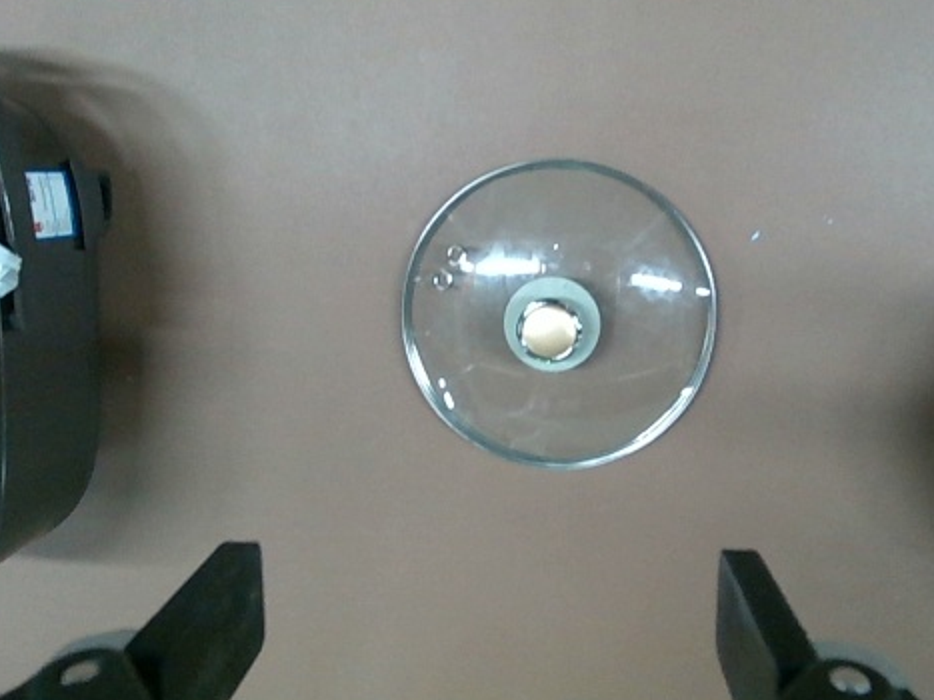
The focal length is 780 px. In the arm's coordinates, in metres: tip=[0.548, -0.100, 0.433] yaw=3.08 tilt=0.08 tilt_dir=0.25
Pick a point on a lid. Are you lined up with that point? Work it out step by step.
Lid: at (559, 311)
Where the gripper would land: (566, 326)
Offset right in the picture ≈ -0.005 m
Offset up in the picture ≈ 0.011 m
Picture right, in the arm's axes = (cos(yaw), sin(yaw)) = (cos(3.08), sin(3.08)) = (-0.998, 0.062)
Picture up, in the arm's axes = (-sin(yaw), cos(yaw)) = (-0.062, -0.998)
Move = offset right * picture right + offset up * picture up = -0.005 * (-0.998, 0.062) + 0.011 * (-0.062, -0.998) = (0.004, -0.011) m
New position = tip + move = (0.548, -0.100) + (0.004, -0.011) = (0.552, -0.111) m
Length of the move = sqrt(0.004^2 + (-0.011)^2) = 0.012 m
Lined up (within 0.02 m)? 0.012 < 0.02, so yes
